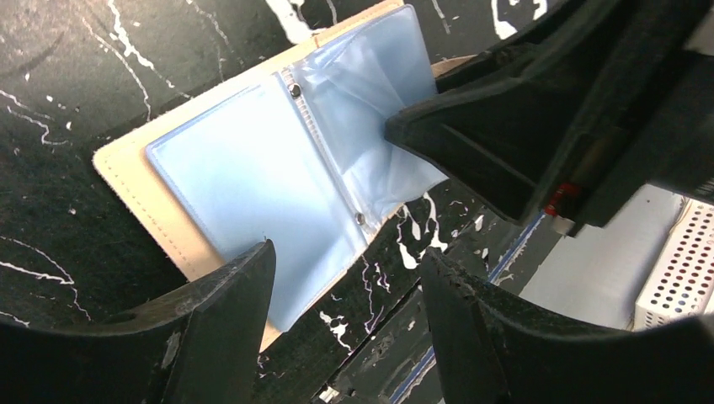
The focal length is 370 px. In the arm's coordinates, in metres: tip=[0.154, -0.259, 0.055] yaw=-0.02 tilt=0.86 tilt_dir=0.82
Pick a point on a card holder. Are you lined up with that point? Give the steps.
Card holder: pixel (281, 168)
Where the gripper would land if lowered vertically: (310, 231)
Error right in the picture ≈ -0.013 m
Error up in the picture ≈ 0.031 m
Picture right, in the arm's axes = (cos(yaw), sin(yaw)) = (cos(-0.02), sin(-0.02)) = (1.000, -0.020)
Picture up, in the arm's axes = (-sin(yaw), cos(yaw)) = (0.020, 1.000)
Move = error right × picture right + error up × picture up = -0.013 × (1.000, -0.020) + 0.031 × (0.020, 1.000) = (-0.012, 0.031) m
Goal = tip + move = (0.154, -0.259) + (-0.012, 0.031) = (0.142, -0.228) m
Distance to move = √((-0.012)² + 0.031²) = 0.033 m
Lined up (within 0.02 m)? 0.033 ≥ 0.02, so no
